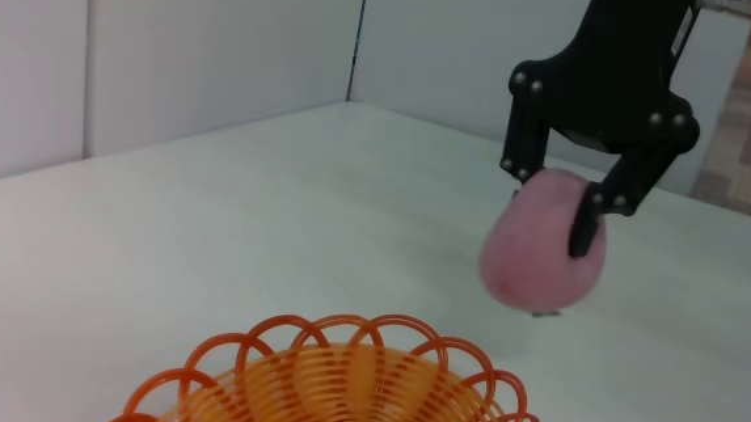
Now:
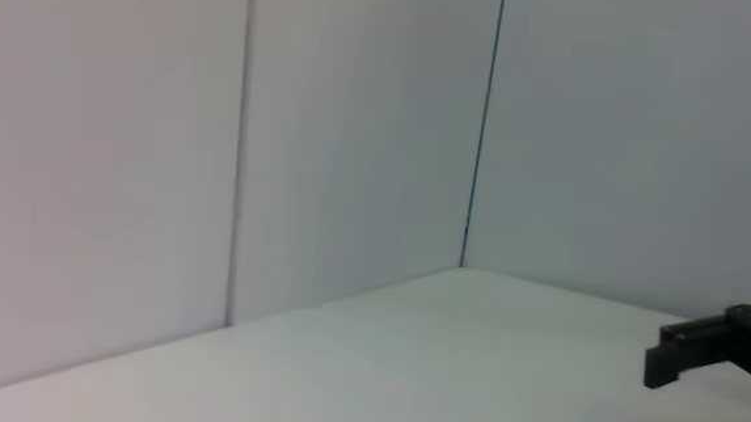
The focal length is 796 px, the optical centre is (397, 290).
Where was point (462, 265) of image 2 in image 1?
[348, 99]
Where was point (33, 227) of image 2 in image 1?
out of view
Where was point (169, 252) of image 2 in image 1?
[10, 70]
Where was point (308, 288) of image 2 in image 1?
[178, 120]
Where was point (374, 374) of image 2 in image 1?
[253, 217]
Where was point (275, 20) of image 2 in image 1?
out of view
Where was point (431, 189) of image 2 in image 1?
[316, 12]
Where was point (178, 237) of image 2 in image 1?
[20, 53]
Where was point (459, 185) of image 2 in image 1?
[346, 9]
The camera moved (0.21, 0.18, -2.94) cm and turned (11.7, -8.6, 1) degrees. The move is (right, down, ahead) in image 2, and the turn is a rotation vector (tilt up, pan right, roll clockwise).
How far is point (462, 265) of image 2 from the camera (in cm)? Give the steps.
Match in image 1: (348, 99)
Lens distortion: small
With the camera's turn undone = (348, 99) rotated by (-11.7, 8.6, -1) degrees = (466, 265)
Disparity in x = 466 − 462 = 4 px, too small to triangulate
Depth by eye ≈ 90.8 cm
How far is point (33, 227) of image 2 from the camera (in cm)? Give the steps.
Match in image 1: out of view, so can't triangulate
Depth by eye ≈ 46.6 cm
